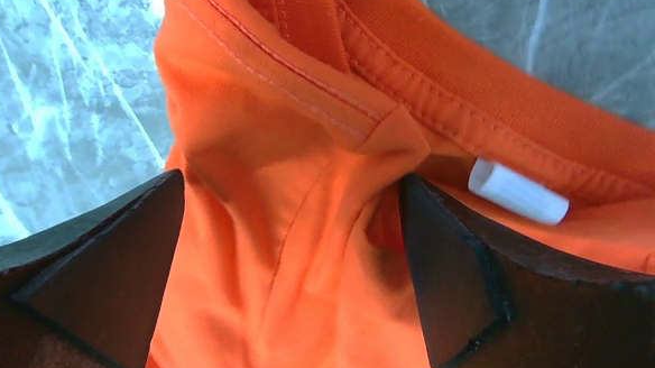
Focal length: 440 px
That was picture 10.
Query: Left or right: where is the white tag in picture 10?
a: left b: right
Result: b
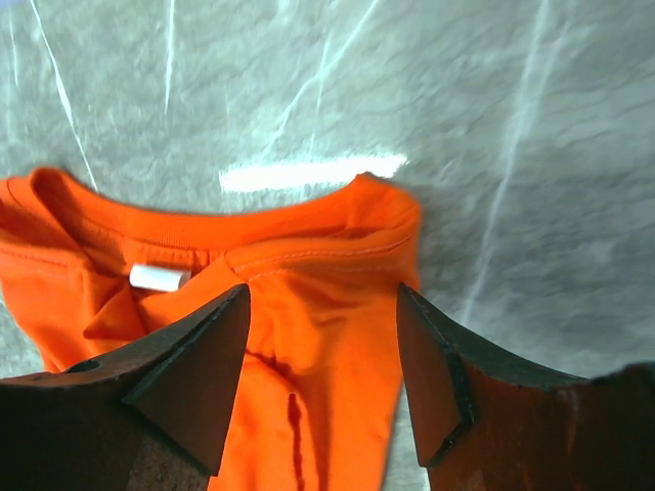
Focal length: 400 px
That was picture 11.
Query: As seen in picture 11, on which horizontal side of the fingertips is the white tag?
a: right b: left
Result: b
